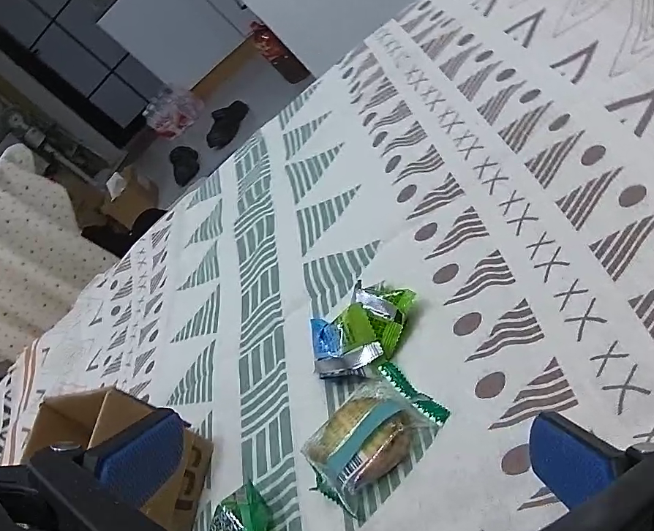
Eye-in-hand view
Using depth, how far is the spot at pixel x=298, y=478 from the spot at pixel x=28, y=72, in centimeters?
352.3 centimeters
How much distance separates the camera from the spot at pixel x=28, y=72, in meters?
2.954 meters
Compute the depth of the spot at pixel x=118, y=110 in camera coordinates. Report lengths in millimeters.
3266 millimeters
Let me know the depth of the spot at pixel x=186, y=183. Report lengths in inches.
84.3 inches
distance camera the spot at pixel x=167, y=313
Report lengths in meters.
0.587 meters
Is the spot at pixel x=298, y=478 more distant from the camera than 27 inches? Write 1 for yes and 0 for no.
0
